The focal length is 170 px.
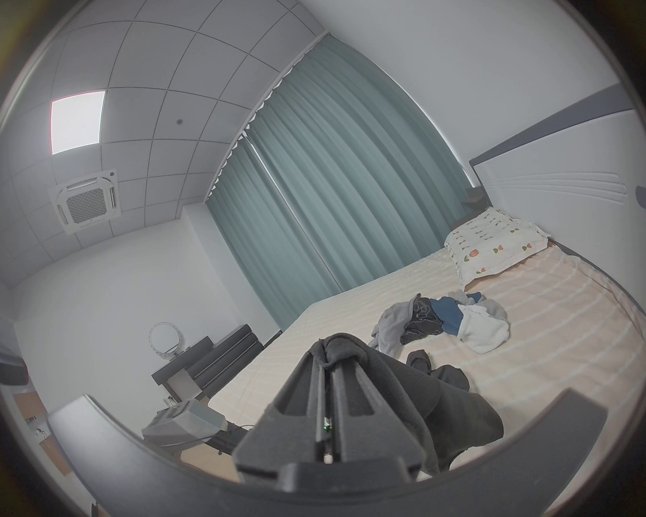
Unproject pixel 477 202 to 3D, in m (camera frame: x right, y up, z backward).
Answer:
(1.155, 0.423, -0.992)

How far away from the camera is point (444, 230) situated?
1372mm

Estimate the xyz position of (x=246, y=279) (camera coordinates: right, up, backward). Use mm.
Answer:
(-1363, -361, -2950)

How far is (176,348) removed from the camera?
1937mm

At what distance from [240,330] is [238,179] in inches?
92.76

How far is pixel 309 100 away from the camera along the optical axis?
1.476 meters

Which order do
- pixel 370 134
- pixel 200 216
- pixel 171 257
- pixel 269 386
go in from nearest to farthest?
pixel 269 386 → pixel 370 134 → pixel 171 257 → pixel 200 216

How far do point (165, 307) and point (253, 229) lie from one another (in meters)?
1.886

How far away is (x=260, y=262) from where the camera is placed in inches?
103.88

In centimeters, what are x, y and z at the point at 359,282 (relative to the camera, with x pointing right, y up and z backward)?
(42.5, -26.4, -194.9)

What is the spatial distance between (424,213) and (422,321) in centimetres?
119.8

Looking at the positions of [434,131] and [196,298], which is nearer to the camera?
[434,131]

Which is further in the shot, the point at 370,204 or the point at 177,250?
the point at 177,250

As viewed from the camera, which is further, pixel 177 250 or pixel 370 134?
pixel 177 250

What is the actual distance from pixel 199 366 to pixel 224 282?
1.344 meters

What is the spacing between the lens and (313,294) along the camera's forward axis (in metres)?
2.341

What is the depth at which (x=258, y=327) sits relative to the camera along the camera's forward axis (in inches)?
108.38

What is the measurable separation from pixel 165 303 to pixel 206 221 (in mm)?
1573

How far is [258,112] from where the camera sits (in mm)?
1784

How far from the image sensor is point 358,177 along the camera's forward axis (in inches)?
61.92

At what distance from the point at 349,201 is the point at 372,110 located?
91.7 cm

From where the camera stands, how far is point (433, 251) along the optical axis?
1.471 m

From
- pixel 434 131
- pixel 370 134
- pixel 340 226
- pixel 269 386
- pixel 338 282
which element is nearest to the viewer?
pixel 269 386
